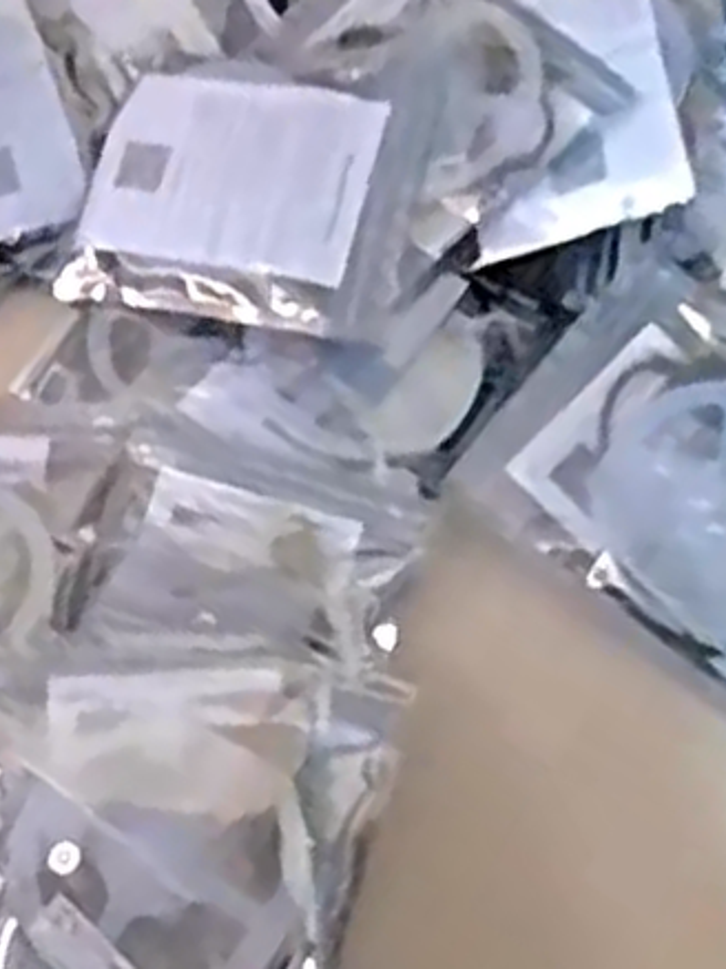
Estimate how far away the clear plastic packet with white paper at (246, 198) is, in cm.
62.7
